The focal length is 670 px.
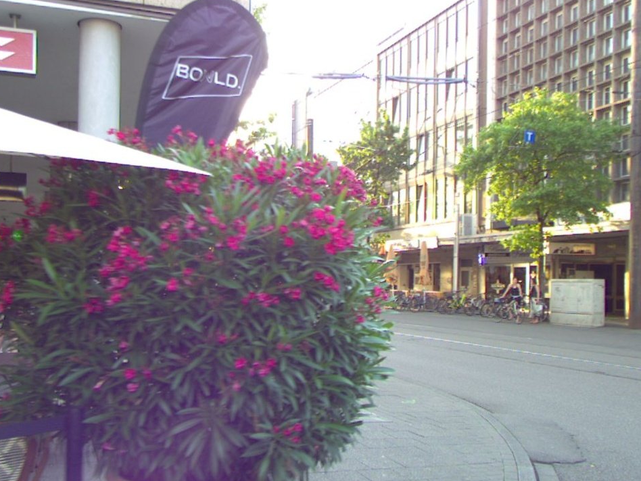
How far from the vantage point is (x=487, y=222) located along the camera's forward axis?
38.1 meters

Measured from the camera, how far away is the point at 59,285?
7.58ft

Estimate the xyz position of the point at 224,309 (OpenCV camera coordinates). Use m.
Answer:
(-0.33, 0.23, 2.31)

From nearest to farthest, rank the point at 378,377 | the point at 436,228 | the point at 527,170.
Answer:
the point at 378,377 → the point at 527,170 → the point at 436,228

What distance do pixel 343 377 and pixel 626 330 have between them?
1509 centimetres

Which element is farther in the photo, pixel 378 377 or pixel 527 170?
pixel 527 170

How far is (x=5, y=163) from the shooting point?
562 inches

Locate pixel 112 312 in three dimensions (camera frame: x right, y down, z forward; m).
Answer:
(-0.74, 0.25, 2.32)

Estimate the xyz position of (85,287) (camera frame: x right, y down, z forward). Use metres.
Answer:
(-0.84, 0.16, 2.30)

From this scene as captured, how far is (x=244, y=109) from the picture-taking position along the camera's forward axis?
13.6 ft

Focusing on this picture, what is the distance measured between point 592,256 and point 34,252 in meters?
34.9

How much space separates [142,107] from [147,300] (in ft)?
5.98

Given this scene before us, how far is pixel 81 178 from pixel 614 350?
16351 mm

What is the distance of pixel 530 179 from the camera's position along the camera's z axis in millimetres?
28770

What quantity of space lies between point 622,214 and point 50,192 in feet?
94.5

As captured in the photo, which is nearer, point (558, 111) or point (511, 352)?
point (511, 352)

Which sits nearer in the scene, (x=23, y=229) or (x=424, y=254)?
(x=23, y=229)

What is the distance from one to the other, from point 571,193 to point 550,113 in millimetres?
2932

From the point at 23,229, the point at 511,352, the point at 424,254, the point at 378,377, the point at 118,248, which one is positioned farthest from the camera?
the point at 424,254

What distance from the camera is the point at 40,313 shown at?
225 cm

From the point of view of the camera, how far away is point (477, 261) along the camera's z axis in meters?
38.6

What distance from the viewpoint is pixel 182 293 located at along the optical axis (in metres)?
2.28

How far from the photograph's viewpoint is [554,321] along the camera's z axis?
2607 centimetres
